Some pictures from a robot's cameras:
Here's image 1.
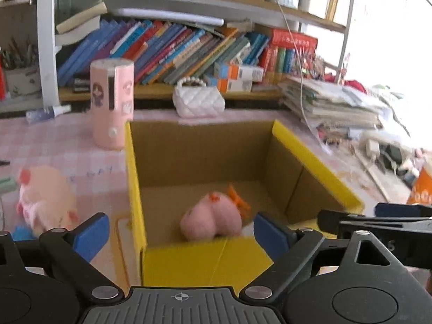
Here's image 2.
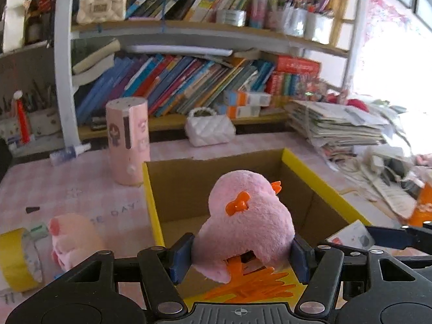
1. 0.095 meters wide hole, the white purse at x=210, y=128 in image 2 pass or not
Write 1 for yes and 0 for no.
0
